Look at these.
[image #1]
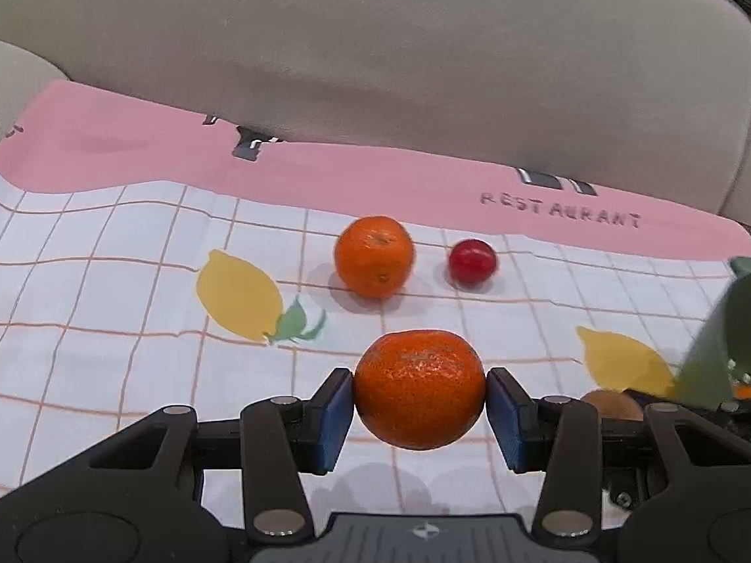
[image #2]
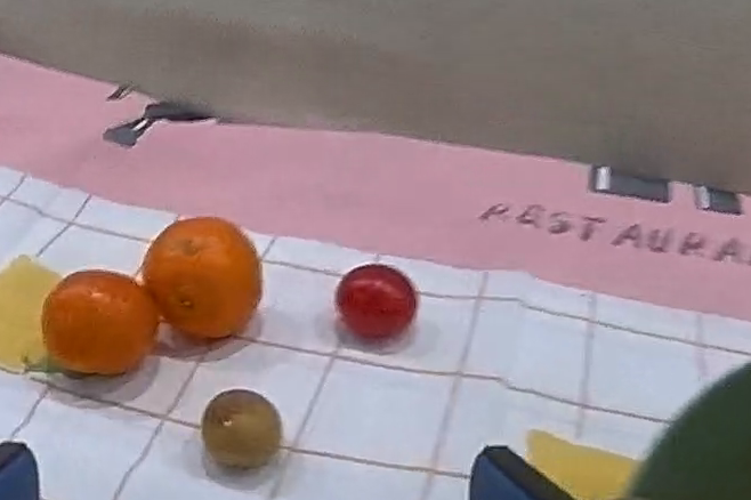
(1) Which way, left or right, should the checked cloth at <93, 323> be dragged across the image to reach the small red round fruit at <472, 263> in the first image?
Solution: right
